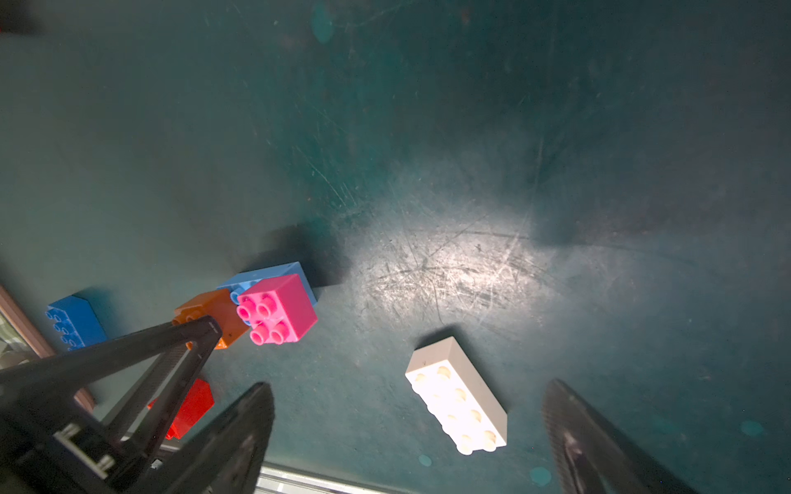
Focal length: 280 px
Aligning the TCP with the white brick requires a shift to the right.
The white brick has a depth from the camera of 161 mm.
